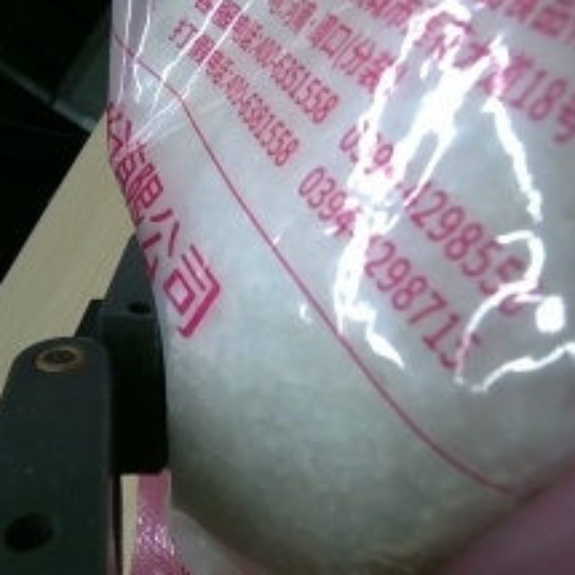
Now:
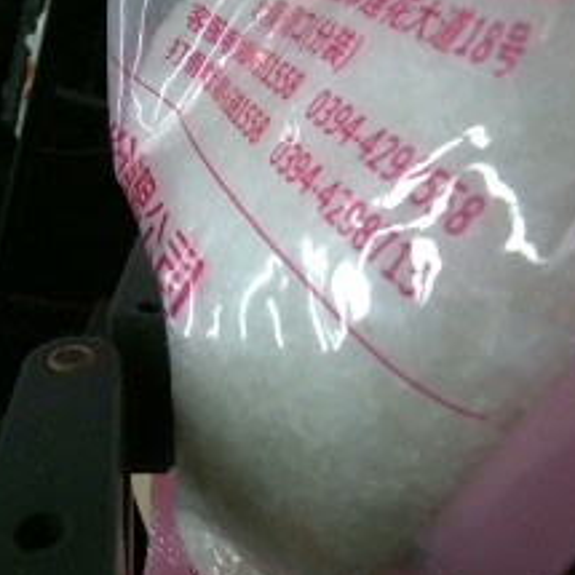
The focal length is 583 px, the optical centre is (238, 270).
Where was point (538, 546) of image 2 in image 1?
out of view
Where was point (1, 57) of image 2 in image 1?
out of view
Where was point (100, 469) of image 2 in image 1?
on the gripper
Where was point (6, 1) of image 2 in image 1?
out of view
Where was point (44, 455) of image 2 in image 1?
on the gripper
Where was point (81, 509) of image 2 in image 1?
on the gripper
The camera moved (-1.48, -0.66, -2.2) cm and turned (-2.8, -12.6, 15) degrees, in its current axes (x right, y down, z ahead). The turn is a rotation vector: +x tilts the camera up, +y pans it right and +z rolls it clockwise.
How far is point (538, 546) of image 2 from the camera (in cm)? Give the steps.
Same point in image 1: out of view, so can't triangulate
Depth by eye ≈ 5.7 cm
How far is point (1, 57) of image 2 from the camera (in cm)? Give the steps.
Same point in image 1: out of view, so can't triangulate
Depth by eye ≈ 208.0 cm
